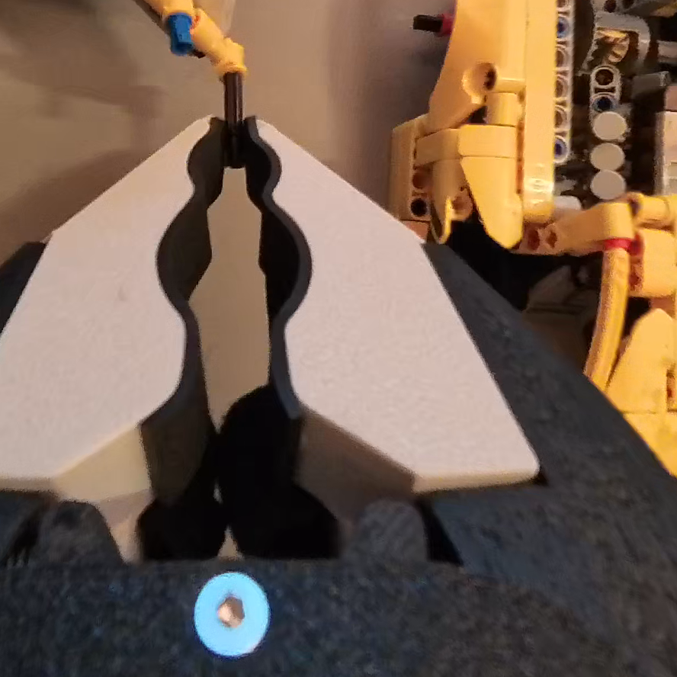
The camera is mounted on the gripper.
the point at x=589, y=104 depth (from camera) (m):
0.19
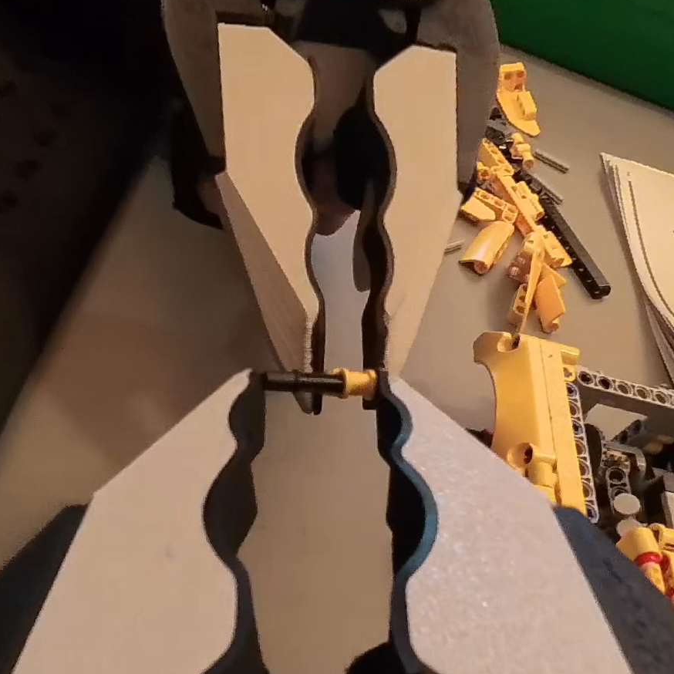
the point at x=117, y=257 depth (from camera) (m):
0.26
